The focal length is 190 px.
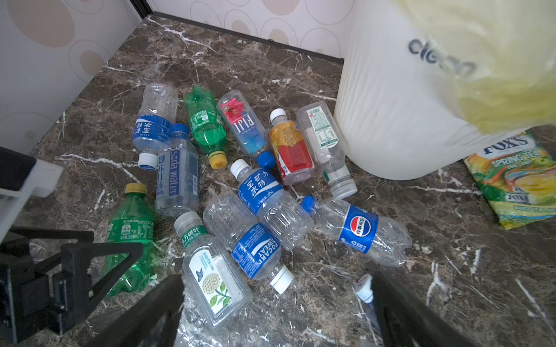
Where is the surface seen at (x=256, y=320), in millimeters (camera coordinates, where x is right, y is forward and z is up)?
(-32, 293, -211)

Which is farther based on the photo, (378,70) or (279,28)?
(279,28)

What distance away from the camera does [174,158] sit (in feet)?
1.090

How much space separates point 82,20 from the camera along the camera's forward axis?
1.593 ft

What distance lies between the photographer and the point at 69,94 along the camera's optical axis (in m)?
0.504

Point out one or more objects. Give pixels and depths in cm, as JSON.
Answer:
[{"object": "pocari bottle", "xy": [252, 249], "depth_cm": 26.7}]

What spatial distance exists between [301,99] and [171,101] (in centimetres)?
26.7

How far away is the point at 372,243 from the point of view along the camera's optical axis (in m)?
0.265

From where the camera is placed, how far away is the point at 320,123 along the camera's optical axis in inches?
13.06

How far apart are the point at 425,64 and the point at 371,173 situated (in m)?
0.224

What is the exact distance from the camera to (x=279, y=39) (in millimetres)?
508

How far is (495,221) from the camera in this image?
1.039 feet

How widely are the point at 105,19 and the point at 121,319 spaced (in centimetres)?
75.4

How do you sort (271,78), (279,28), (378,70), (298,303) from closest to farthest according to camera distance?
(378,70)
(298,303)
(271,78)
(279,28)

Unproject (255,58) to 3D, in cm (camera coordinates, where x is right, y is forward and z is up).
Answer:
(-5.3, 47.3, 25.9)

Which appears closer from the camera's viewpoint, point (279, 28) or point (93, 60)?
point (279, 28)

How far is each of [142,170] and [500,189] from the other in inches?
24.93

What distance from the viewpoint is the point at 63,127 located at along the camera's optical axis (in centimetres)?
44.3
